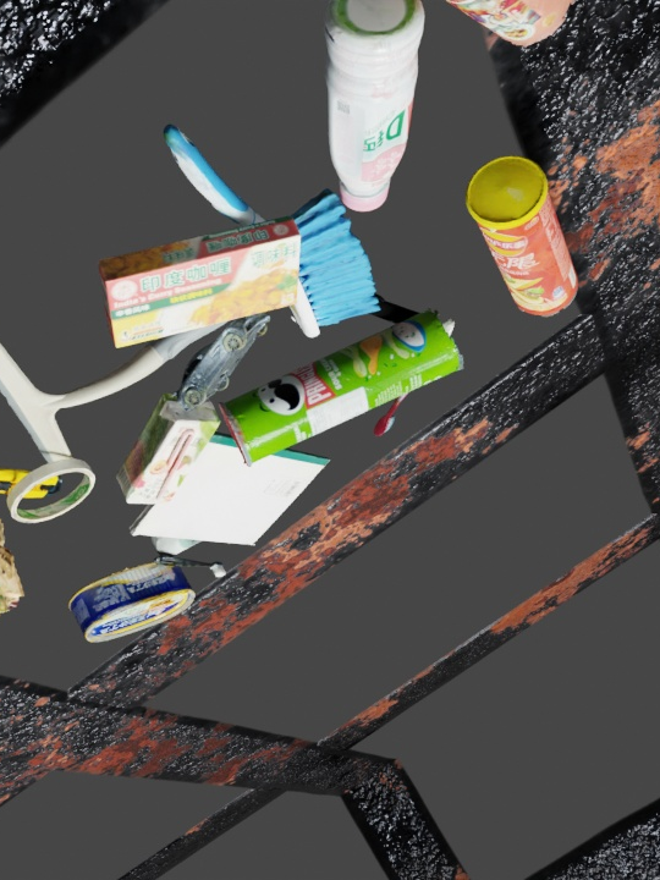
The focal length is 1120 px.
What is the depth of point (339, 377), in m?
1.080
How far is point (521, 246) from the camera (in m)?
1.056
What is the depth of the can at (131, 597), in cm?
132.9
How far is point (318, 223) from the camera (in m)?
0.885
